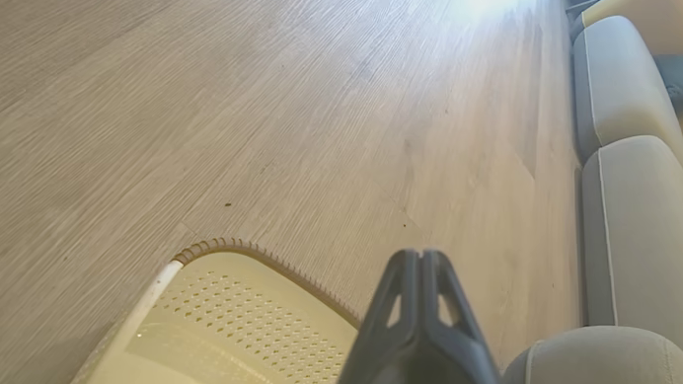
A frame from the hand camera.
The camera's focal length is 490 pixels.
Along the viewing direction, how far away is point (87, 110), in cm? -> 57
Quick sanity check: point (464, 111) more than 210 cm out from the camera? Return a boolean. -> False
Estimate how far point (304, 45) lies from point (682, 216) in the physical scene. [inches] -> 47
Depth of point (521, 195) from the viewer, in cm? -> 132
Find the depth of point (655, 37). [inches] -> 101
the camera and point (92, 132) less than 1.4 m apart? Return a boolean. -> True
